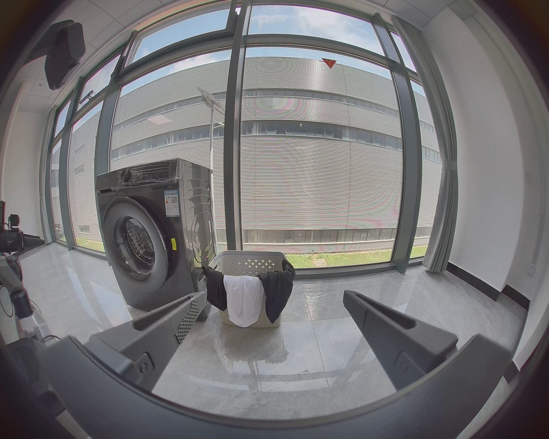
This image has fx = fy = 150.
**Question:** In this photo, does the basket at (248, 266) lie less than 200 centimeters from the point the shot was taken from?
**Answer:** yep

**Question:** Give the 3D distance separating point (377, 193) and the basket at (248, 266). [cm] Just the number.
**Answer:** 119.2

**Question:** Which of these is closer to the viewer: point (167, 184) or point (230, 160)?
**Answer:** point (167, 184)

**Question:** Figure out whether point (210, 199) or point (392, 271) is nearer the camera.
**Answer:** point (210, 199)

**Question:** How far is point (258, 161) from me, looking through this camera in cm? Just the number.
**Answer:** 105.0

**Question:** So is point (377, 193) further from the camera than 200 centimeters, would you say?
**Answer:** nope

